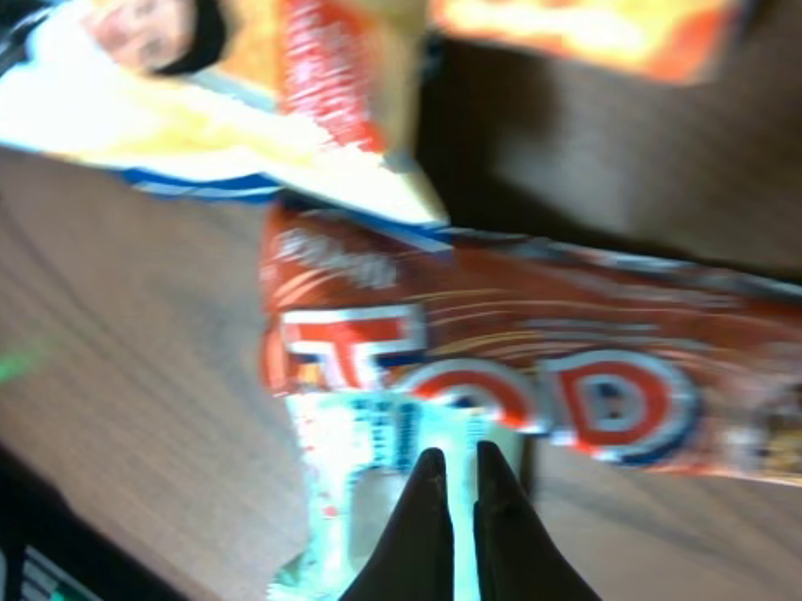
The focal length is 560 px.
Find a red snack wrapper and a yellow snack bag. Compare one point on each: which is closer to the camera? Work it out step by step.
Red snack wrapper: at (687, 368), depth: about 11.9 cm
Yellow snack bag: at (222, 88), depth: about 9.7 cm
Depths: 9.7 < 11.9
Closer: yellow snack bag
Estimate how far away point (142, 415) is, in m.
0.230
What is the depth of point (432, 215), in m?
0.104
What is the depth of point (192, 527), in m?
0.246
